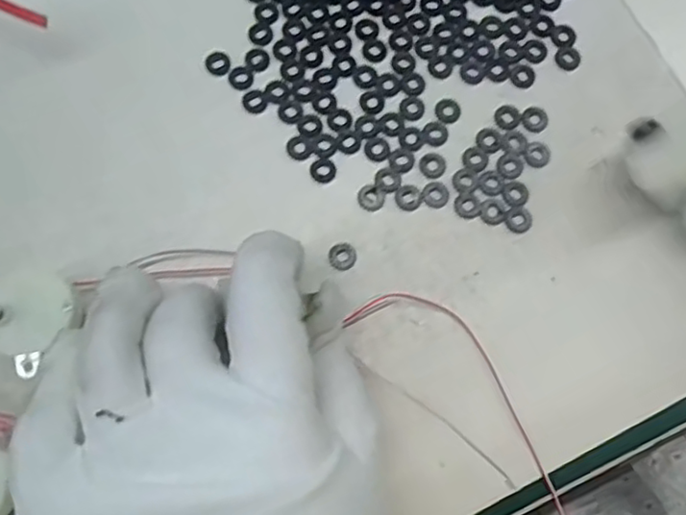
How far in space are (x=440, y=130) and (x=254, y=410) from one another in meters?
0.142

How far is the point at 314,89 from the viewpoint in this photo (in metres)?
0.271

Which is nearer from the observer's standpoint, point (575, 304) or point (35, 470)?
point (35, 470)

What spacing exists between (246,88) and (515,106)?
0.112 metres

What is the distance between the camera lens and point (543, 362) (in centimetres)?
24.6

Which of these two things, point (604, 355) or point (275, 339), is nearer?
point (275, 339)

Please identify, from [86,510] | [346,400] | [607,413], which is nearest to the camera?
[86,510]

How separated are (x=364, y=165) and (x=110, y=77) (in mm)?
113

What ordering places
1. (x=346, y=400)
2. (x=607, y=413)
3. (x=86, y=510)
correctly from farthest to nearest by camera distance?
(x=607, y=413) > (x=346, y=400) > (x=86, y=510)

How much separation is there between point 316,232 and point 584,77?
13.1 centimetres

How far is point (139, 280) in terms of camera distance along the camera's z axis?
22.3 cm

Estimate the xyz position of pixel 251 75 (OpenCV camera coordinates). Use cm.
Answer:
(-3.8, -7.6, 27.2)

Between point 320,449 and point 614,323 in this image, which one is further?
point 614,323

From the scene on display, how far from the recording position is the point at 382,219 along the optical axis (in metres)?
0.260

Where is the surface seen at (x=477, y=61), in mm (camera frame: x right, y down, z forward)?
(56, -83, 274)

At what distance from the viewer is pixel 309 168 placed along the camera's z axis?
26.3cm

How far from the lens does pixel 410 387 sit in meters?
0.244

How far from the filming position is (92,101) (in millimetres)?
270

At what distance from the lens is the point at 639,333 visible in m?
0.249

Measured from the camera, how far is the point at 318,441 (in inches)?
7.49

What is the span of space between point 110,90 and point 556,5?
0.635ft

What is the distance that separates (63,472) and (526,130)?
0.208m

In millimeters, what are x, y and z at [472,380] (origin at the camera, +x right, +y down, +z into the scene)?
(48, 46, 244)
